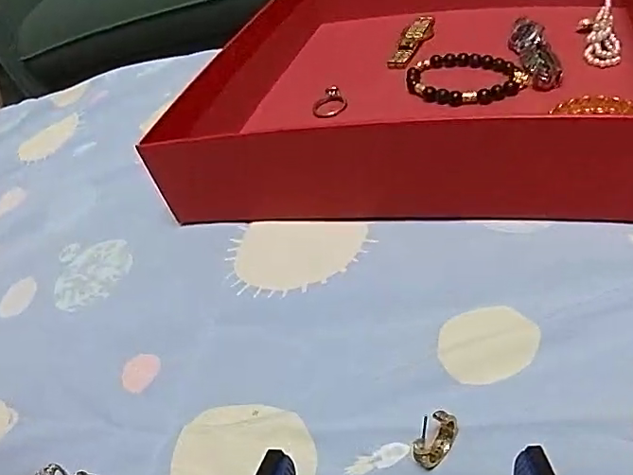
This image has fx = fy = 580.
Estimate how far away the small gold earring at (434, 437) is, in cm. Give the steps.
Real size ≈ 1.9 cm
Edge pixels: (422, 467), (447, 411)
Size in pixels = √((447 - 422)² + (467 - 411)²) = 61 px
Distance from the camera = focal length · real size / size in pixels = 580 · 1.9 / 61 = 18.1 cm
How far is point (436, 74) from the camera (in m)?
0.326
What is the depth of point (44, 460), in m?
0.198
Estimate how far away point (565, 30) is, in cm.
33.8
